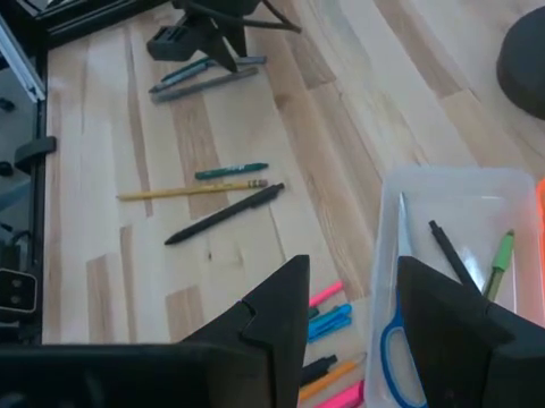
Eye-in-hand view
For the fingers to line up with the black pen located at x=452, y=252, the hand should shift 111 millimetres to the right.
Projected onto the approach axis, the distance from the fingertips to the black pen located at x=452, y=252 comes to 206 millimetres.
Distance from the fingertips to the green pen located at x=500, y=260: 255 millimetres.
